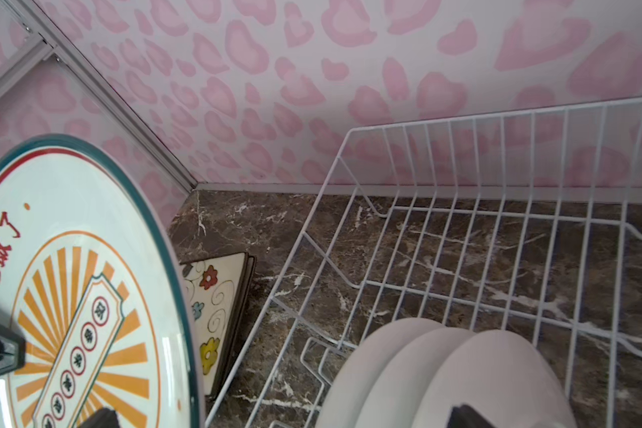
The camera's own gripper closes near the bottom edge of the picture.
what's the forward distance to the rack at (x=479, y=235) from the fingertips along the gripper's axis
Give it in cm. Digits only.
30.4
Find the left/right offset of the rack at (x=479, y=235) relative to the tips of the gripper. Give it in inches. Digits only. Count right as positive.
9.4
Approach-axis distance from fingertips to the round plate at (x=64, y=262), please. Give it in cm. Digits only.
8.2
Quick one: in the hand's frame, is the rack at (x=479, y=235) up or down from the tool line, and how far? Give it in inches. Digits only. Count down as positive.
3.8
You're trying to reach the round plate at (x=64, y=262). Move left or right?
left
